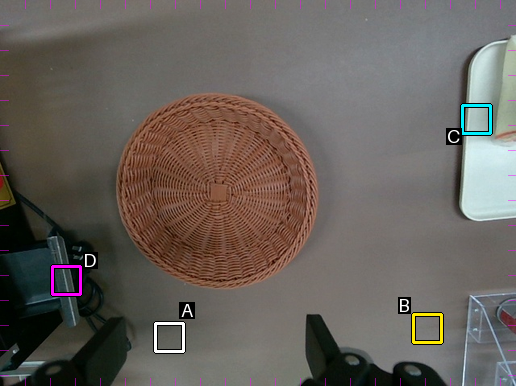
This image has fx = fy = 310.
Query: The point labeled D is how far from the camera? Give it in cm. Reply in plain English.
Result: Estimated at 46.9 centimetres.
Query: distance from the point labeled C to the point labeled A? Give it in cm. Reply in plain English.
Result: Close to 62.7 centimetres.
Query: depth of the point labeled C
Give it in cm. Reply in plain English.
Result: 46.7 centimetres.
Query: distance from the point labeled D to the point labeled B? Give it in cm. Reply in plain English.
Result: About 61.1 centimetres, straight-line.
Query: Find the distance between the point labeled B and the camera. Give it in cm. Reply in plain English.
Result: I'd say 55.8 centimetres.
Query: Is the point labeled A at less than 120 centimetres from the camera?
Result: Yes.
